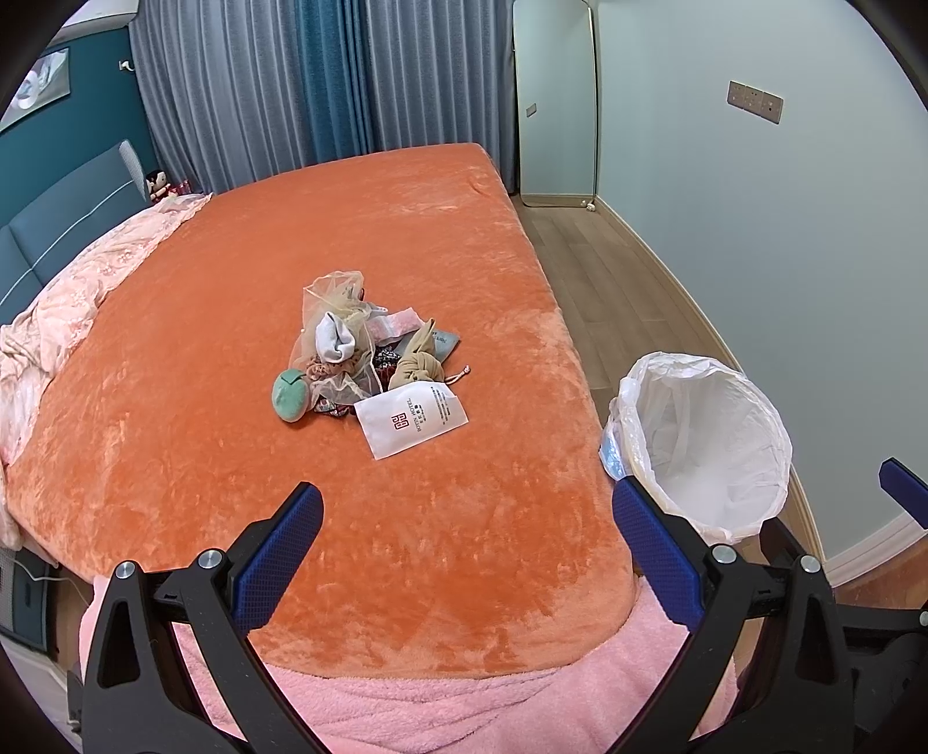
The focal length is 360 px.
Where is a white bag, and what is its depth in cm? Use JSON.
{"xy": [410, 414], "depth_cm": 37.7}
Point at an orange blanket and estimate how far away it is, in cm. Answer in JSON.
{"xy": [475, 551], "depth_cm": 30.4}
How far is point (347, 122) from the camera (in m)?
1.562
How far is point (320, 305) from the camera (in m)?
0.425
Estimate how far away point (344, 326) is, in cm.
41.8
